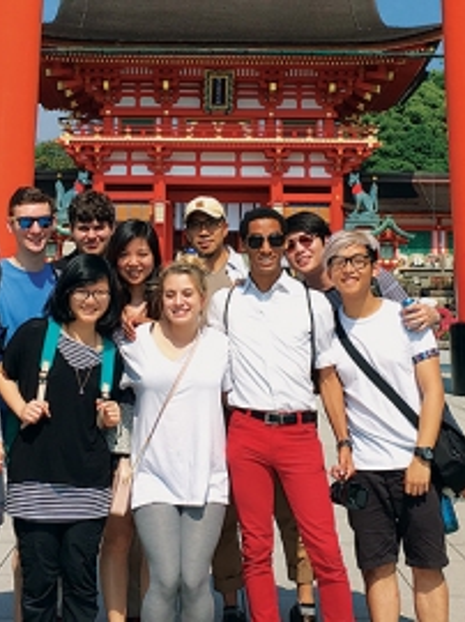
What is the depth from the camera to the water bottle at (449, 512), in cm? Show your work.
Edges: (444, 489), (452, 533)
Real span across the line of sight: about 17.3 cm
Span in the image = sqrt((452 - 444)^2 + (533 - 489)^2) = 45 px
Focal length: about 720 px
Depth = focal length * real span / span in the image = 720 * 17.3 / 45 = 276.8 cm
